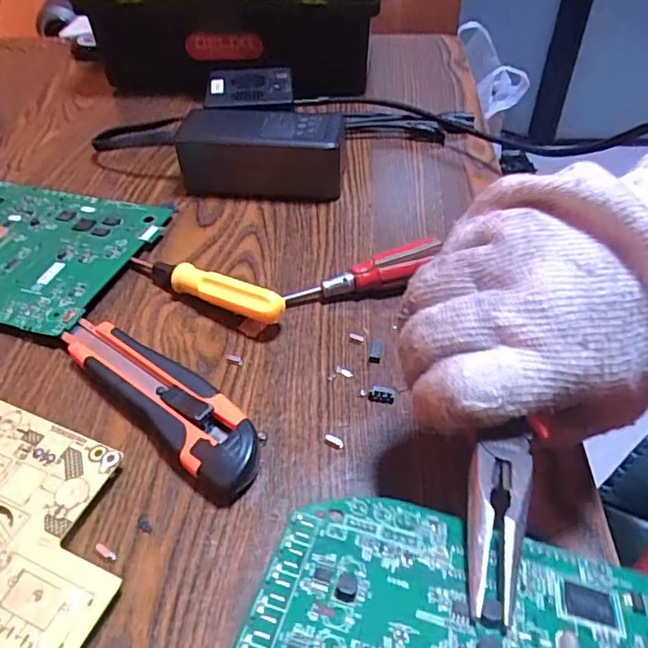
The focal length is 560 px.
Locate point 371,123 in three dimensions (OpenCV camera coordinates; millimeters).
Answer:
(43, -184, 515)

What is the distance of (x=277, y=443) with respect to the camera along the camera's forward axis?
29.6cm

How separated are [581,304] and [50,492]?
9.70 inches

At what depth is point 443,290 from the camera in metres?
0.21

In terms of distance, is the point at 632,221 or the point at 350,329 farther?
the point at 350,329

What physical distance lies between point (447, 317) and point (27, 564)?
0.21 m

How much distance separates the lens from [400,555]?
167mm

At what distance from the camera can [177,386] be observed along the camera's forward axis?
302 mm

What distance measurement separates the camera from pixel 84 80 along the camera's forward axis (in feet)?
2.10

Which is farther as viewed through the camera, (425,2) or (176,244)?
(425,2)

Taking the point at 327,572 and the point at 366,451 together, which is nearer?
the point at 327,572

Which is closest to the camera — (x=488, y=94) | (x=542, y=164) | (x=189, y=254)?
(x=189, y=254)

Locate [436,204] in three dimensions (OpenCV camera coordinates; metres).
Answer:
(0.089, -0.094, 0.442)

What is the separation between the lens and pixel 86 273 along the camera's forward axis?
14.95 inches

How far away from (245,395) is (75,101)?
435 mm

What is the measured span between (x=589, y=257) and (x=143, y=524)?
22.6cm

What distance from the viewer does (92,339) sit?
0.34m

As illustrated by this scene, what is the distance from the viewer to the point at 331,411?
0.31 m

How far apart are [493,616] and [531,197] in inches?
5.60

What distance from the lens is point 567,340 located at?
184 millimetres

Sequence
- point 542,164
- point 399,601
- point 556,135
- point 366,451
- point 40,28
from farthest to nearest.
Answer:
point 556,135, point 542,164, point 40,28, point 366,451, point 399,601

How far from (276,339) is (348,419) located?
71mm

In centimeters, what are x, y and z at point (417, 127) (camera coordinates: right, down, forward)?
(8.4, -17.6, 50.1)
